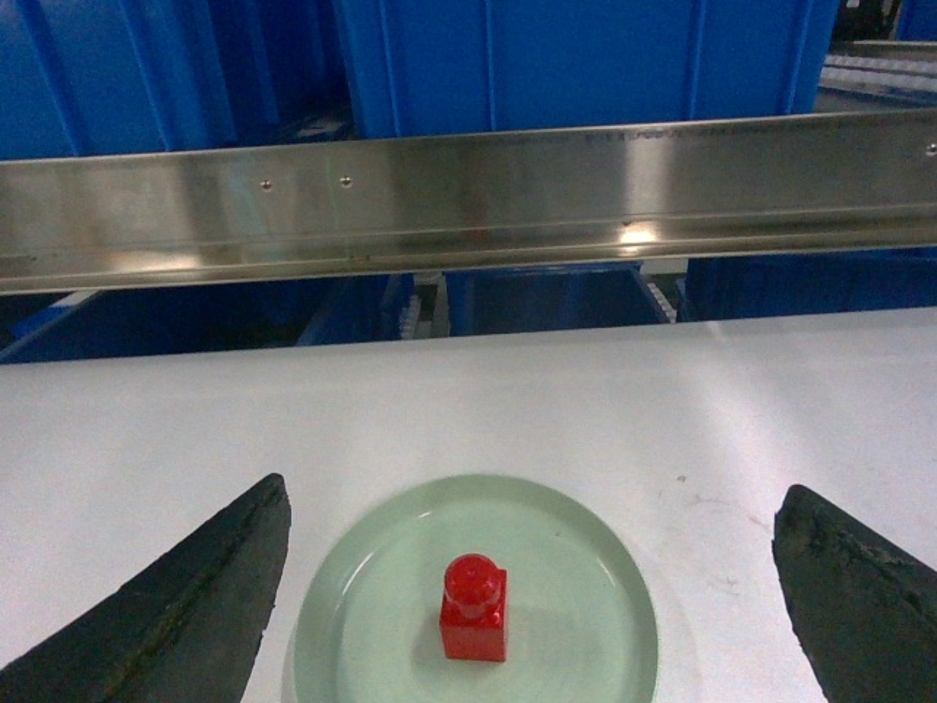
Query: I'd like the distance from the camera to the green plate at column 586, row 586. Give it in cm. Answer in JSON.
Result: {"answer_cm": 32.4}
Query: Check whether the width of the red block at column 472, row 607 is under 2cm. Answer in JSON.
Result: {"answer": false}
